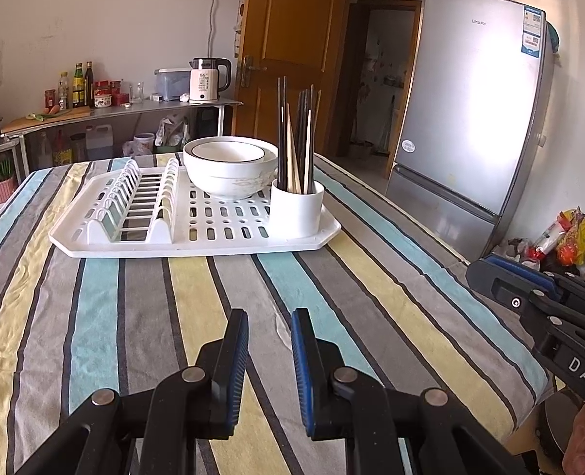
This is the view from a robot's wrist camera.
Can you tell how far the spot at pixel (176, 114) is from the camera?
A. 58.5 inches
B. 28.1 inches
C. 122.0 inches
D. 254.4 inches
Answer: A
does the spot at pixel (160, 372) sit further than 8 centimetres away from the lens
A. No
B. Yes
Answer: B
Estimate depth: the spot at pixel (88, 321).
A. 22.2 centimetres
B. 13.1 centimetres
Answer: A
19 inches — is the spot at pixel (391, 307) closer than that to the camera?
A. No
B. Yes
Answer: B
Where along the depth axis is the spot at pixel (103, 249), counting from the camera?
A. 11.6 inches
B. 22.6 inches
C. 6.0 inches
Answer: A
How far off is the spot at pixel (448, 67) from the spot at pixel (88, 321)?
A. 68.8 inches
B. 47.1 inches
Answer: B
